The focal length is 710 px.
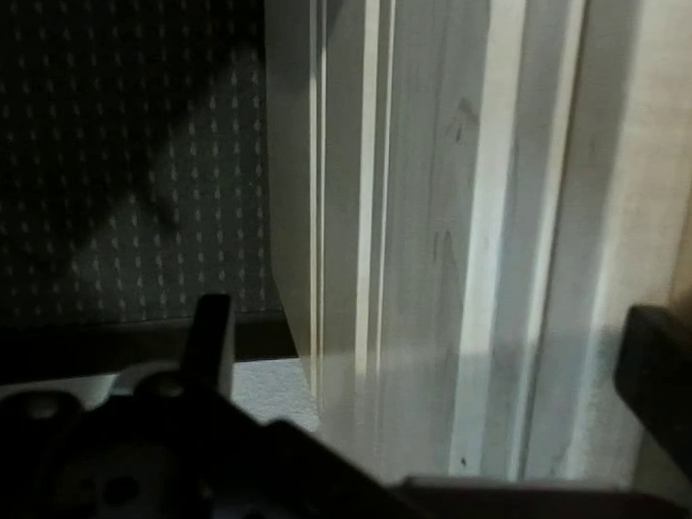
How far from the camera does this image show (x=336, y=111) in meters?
0.414

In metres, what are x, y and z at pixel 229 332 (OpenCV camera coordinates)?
(-0.023, 0.014, 0.138)

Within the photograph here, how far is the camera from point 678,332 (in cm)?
14.7

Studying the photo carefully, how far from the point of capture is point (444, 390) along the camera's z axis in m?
0.266

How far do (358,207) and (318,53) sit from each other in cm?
14.0

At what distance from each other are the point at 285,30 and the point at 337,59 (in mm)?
208

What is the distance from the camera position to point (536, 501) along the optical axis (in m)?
0.097

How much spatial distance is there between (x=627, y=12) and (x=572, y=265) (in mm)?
58

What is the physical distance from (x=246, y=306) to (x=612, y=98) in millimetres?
798

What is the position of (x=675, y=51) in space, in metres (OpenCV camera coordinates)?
(0.063, -0.040, 0.140)

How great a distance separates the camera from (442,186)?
252 millimetres

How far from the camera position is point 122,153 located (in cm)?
81.0

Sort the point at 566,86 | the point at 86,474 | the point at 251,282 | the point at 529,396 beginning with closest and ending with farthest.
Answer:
the point at 86,474 < the point at 566,86 < the point at 529,396 < the point at 251,282

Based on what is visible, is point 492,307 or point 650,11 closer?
point 650,11

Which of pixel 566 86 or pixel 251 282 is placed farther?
pixel 251 282

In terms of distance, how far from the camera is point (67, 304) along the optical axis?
0.869 metres

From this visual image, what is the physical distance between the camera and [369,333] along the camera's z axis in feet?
1.237
